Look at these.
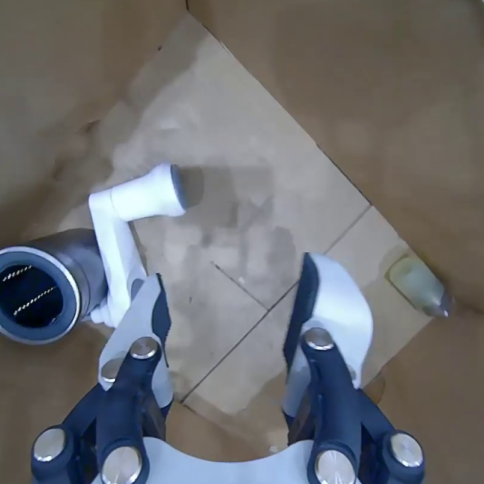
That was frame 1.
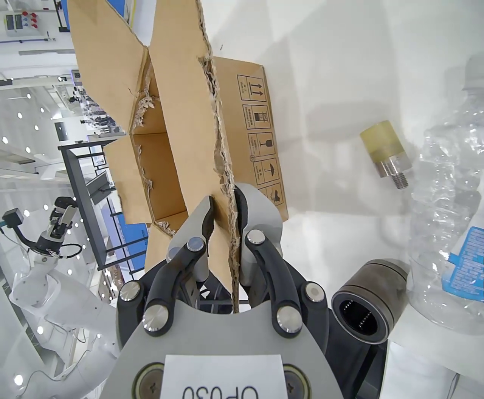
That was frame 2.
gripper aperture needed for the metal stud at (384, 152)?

roughly 2.7 centimeters

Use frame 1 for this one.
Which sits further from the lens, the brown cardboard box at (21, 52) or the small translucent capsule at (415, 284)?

The small translucent capsule, I'd say.

